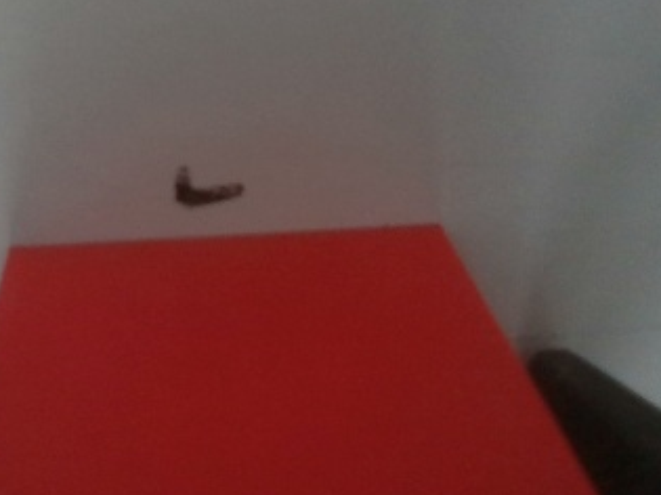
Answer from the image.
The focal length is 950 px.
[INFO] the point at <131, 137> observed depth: 0.091 m.
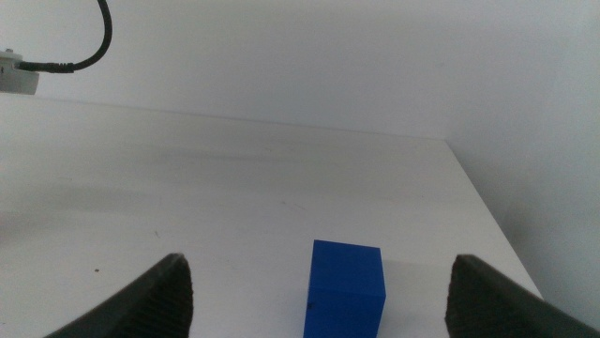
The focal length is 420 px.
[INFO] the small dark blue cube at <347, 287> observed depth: 0.265 m.
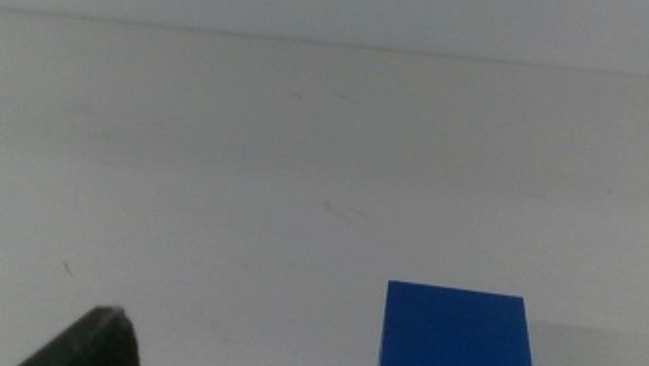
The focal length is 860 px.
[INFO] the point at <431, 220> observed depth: 0.441 m.
